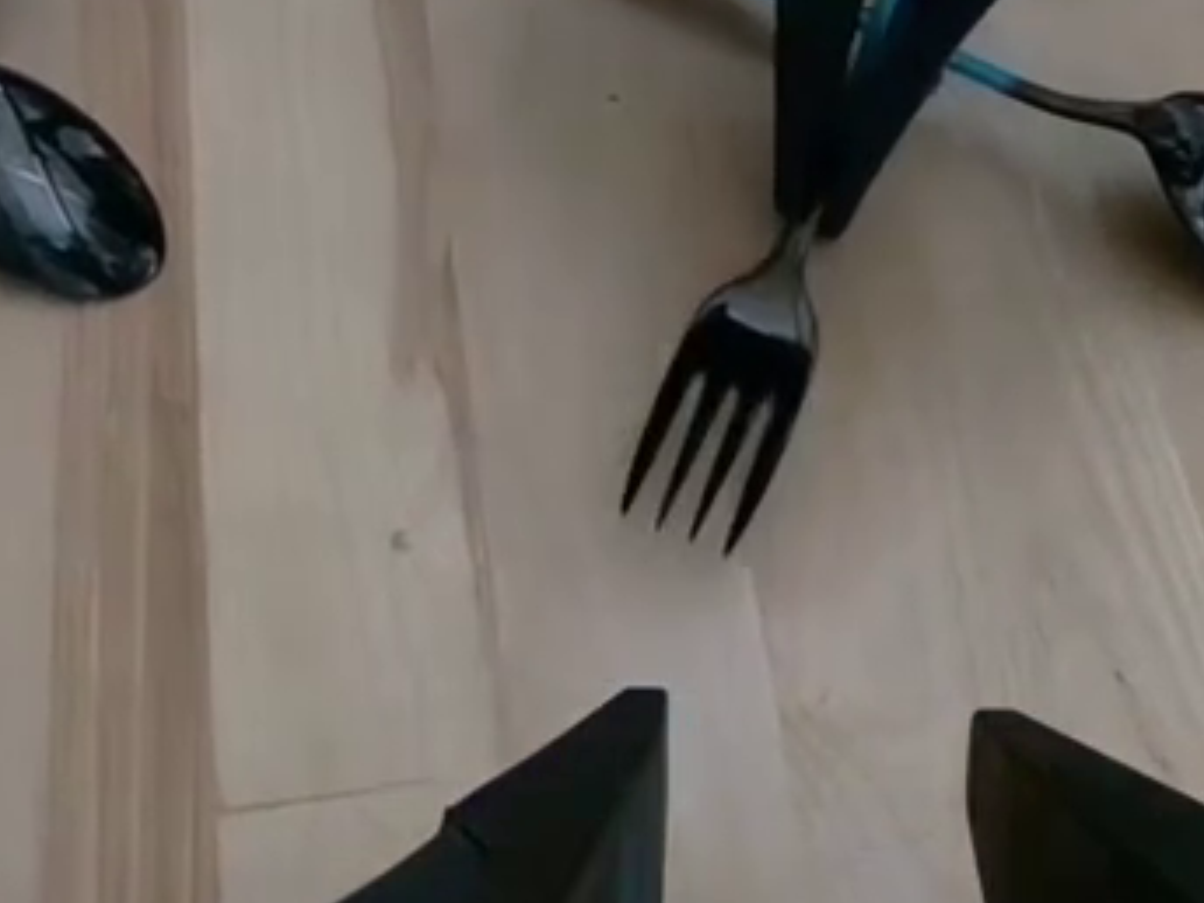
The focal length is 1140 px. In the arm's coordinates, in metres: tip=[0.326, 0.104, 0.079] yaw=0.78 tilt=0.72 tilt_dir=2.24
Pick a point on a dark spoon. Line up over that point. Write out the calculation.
Dark spoon: at (12, 166)
Where the gripper would land: (732, 818)
Gap right in the picture ~ -0.129 m
Gap up in the picture ~ 0.106 m
Picture right, in the arm's axes = (cos(yaw), sin(yaw)) = (cos(0.78), sin(0.78)) = (0.711, 0.703)
Picture up, in the arm's axes = (-sin(yaw), cos(yaw)) = (-0.703, 0.711)
Move = gap right * picture right + gap up * picture up = -0.129 * (0.711, 0.703) + 0.106 * (-0.703, 0.711) = (-0.166, -0.015) m
New position = tip + move = (0.326, 0.104) + (-0.166, -0.015) = (0.160, 0.089) m
Distance to move = sqrt((-0.166)**2 + (-0.015)**2) = 0.167 m
Lined up already (within 0.02 m)? 0.167 >= 0.02, so no
